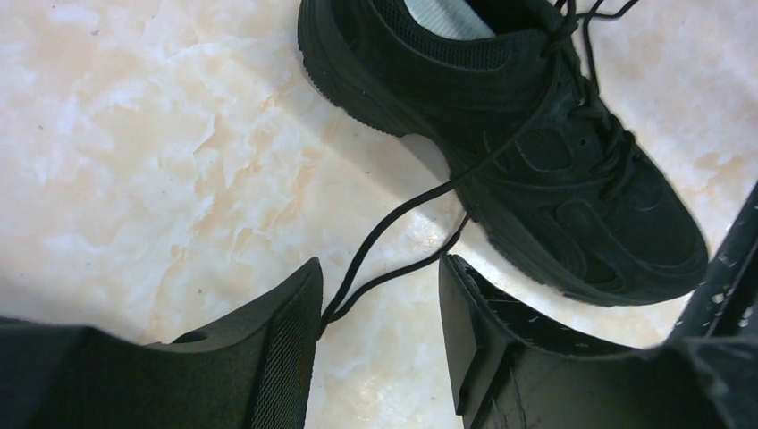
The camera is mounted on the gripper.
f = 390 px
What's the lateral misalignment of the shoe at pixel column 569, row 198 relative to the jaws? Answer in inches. Right 3.6 inches.
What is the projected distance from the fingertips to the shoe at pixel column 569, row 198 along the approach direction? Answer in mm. Approx. 49 millimeters.
